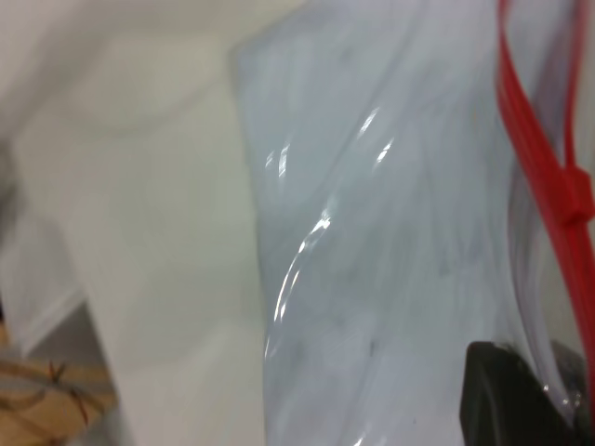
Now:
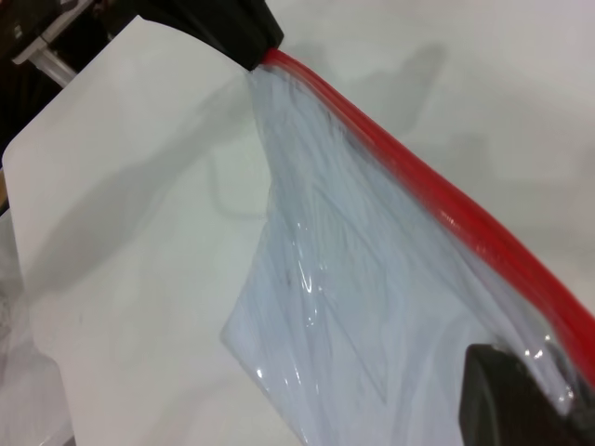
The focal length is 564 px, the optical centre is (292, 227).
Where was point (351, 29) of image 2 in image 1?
out of view
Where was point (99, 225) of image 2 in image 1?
[90, 57]
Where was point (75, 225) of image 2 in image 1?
[61, 59]
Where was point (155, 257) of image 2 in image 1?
[163, 97]
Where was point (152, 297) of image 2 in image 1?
[164, 147]
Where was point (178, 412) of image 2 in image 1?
[207, 285]
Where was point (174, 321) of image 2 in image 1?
[194, 177]
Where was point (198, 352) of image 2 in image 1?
[227, 215]
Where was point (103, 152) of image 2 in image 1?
out of view
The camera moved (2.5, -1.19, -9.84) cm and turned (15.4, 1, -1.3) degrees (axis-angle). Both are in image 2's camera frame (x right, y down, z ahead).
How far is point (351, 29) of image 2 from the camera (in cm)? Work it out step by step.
Same point in image 1: out of view, so can't triangulate
Depth ≈ 51.0 cm
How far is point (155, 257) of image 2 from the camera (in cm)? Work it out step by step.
Same point in image 1: (163, 97)
Lens distortion: small
Without the rotation = (163, 97) rotated by (-15.4, -1, 1.3) degrees = (157, 248)
Shift in y = 248 − 257 = -9 px, too small to triangulate
Depth ≈ 51.4 cm
